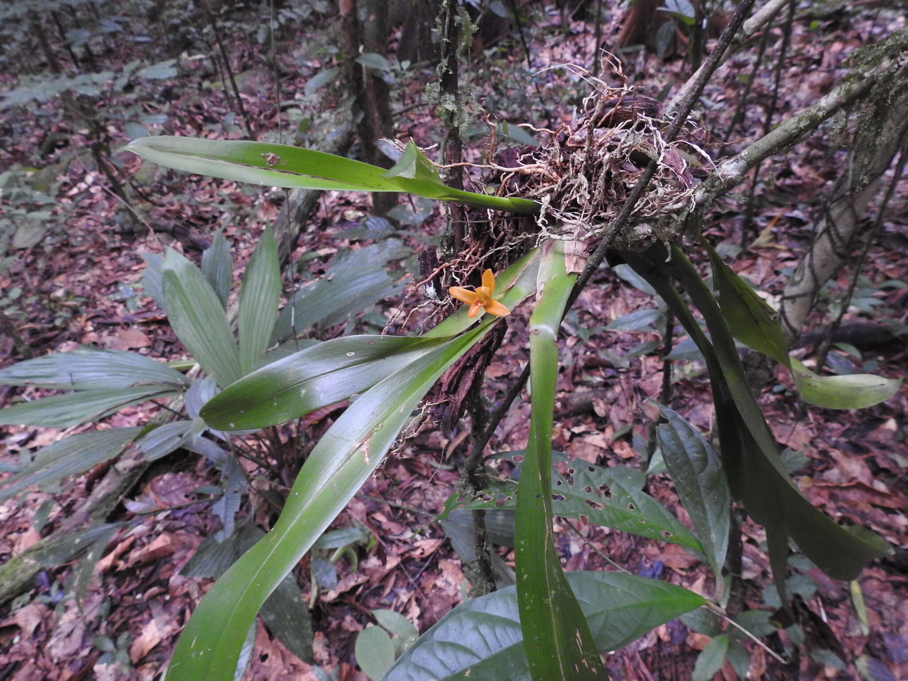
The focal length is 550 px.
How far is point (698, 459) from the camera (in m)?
0.478
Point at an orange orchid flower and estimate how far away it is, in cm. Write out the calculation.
Position in the image: (480, 297)
Edges: (450, 287), (509, 311)
Span in the image = sqrt((509 - 450)^2 + (311 - 287)^2) = 64 px
Physical span ≈ 4.0 cm
Distance = focal length * physical span / span in the image = 550 * 4.0 / 64 = 34.4 cm
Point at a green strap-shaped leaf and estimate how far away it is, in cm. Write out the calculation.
Position in the image: (311, 168)
Edges: (130, 146), (537, 204)
Span in the image = sqrt((537 - 130)^2 + (204 - 146)^2) = 411 px
Physical span ≈ 25.2 cm
Distance = focal length * physical span / span in the image = 550 * 25.2 / 411 = 33.7 cm
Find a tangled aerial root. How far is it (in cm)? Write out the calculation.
Position in the image: (604, 174)
Edges: (499, 179), (689, 168)
Span in the image = sqrt((689 - 499)^2 + (179 - 168)^2) = 190 px
Physical span ≈ 13.0 cm
Distance = focal length * physical span / span in the image = 550 * 13.0 / 190 = 37.6 cm
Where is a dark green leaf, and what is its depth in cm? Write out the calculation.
Position in the image: (697, 483)
Edges: (667, 407), (721, 574)
Span in the image = sqrt((721 - 667)^2 + (574 - 407)^2) = 176 px
Physical span ≈ 15.1 cm
Distance = focal length * physical span / span in the image = 550 * 15.1 / 176 = 47.2 cm
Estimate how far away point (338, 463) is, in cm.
33.1
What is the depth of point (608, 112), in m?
0.377
